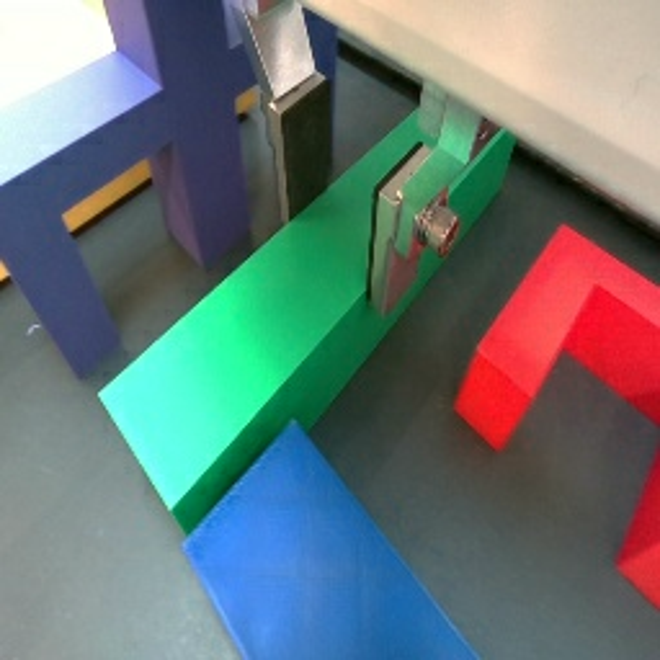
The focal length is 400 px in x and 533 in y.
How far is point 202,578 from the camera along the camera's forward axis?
0.305 feet

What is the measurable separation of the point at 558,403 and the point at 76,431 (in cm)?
18.6

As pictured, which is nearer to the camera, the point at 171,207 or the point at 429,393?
the point at 429,393

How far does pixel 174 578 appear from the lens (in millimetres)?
127

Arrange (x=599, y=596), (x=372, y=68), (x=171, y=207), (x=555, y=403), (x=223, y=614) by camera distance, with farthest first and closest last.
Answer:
(x=372, y=68)
(x=171, y=207)
(x=555, y=403)
(x=599, y=596)
(x=223, y=614)

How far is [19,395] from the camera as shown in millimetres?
156

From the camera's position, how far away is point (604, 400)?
0.521 feet

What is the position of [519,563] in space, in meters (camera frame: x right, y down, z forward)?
(0.064, 0.057, 0.130)

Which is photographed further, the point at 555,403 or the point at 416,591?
the point at 555,403

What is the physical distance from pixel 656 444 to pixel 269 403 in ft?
0.476

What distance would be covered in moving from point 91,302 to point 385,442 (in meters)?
0.117

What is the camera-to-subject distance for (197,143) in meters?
0.156

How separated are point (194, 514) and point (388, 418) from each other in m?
0.074

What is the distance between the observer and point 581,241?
0.519ft

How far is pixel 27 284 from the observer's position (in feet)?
0.423

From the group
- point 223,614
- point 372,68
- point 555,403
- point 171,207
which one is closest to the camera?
point 223,614

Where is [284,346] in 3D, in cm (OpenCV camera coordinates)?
(-1.3, 0.4, 13.6)

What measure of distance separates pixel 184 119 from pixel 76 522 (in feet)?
0.369

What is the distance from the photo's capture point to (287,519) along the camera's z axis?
0.100 metres

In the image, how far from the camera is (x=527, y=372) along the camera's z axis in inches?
5.08

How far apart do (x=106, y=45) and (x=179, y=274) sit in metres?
0.086

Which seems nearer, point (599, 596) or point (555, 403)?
point (599, 596)

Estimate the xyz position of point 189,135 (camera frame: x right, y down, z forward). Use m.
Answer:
(-0.051, -0.056, 0.152)
